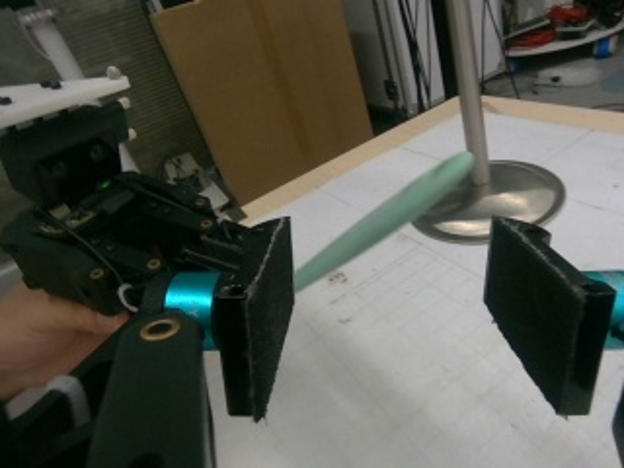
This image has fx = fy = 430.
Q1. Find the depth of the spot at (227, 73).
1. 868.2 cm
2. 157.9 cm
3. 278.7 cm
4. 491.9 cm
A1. 2. 157.9 cm

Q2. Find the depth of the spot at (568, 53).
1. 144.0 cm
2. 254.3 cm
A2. 2. 254.3 cm

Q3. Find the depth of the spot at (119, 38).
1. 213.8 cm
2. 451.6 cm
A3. 1. 213.8 cm

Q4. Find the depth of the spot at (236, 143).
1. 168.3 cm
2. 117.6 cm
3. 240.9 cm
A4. 1. 168.3 cm

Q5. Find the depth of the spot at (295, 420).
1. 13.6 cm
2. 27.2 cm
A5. 2. 27.2 cm

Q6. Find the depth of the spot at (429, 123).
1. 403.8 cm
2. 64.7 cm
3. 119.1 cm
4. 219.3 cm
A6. 2. 64.7 cm

